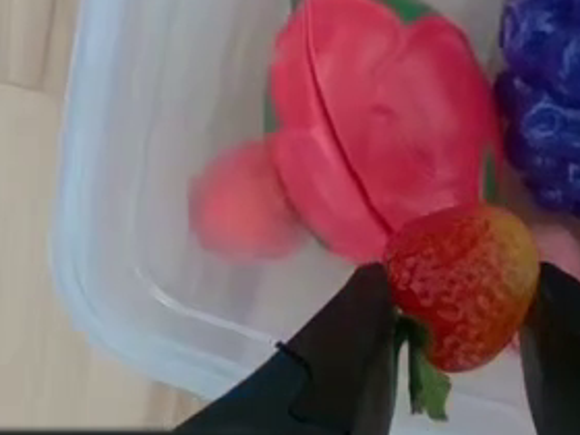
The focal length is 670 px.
- Quick one: depth of pixel x=75, y=181?
- 13.7 cm.
- Distance from camera: which is greater, pixel x=326, y=106 or pixel x=537, y=326?
- Pixel x=326, y=106.
- Between pixel x=71, y=206 and pixel x=83, y=373, what's closest to the camera?
- Pixel x=71, y=206.
- Estimate the true distance between pixel x=537, y=326 and pixel x=75, y=181.
- 9.2 cm.
- Where along the depth axis is pixel x=106, y=286, counting from the camera?
- 14.0 cm.
- From the camera, how far is pixel x=104, y=214?
- 13.9 cm.
- How much distance lies between pixel x=71, y=206 and pixel x=106, y=286, point to point?
- 1.7 cm.
